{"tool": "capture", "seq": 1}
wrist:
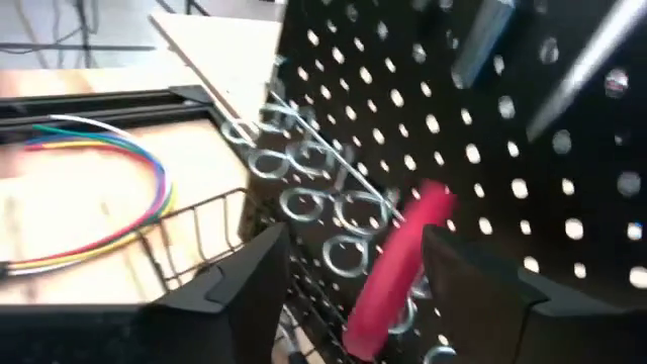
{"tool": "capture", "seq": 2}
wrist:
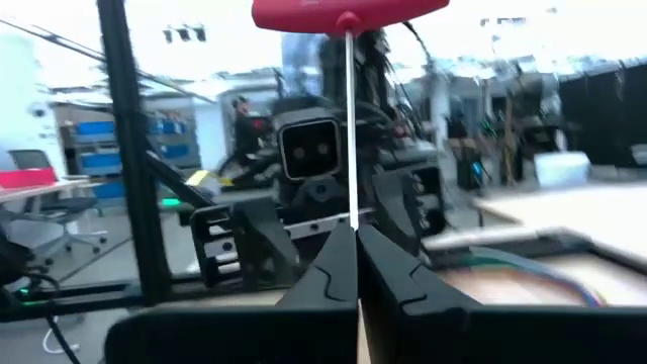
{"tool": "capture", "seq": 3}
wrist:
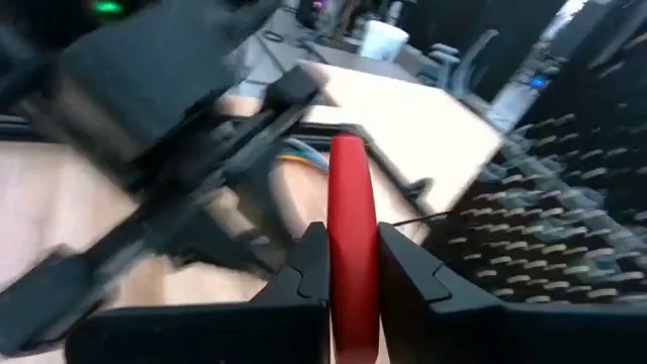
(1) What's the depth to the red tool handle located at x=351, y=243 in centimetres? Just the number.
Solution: 9.2
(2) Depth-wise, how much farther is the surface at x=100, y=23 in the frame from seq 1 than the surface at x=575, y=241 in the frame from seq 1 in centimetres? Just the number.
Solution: 215.0
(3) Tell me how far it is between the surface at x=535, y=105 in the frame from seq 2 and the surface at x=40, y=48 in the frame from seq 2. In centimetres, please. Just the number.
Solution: 560.6
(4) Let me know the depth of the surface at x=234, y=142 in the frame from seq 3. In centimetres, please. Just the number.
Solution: 16.5
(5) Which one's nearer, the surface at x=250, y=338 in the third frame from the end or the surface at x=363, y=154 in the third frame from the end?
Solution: surface at x=250, y=338 in the third frame from the end
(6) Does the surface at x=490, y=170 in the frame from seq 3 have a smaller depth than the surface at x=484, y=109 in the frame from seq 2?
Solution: Yes
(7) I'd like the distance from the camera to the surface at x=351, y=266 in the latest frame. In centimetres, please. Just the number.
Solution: 8.9
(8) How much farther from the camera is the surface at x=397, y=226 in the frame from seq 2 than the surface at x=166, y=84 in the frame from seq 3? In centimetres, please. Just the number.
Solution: 6.8
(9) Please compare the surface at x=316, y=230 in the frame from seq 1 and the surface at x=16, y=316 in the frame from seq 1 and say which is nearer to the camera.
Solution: surface at x=16, y=316 in the frame from seq 1
